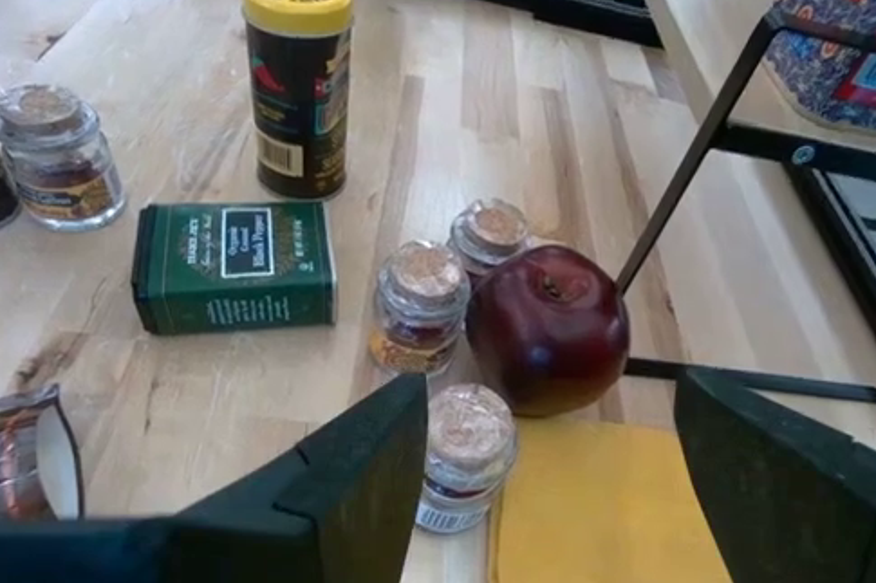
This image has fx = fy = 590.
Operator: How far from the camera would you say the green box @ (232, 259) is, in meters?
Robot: 0.254
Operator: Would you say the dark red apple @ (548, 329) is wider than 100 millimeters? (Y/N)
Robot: N
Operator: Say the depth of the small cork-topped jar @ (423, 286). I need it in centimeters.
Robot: 23.5
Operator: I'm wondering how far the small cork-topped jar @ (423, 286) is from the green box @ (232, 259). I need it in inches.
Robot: 3.5
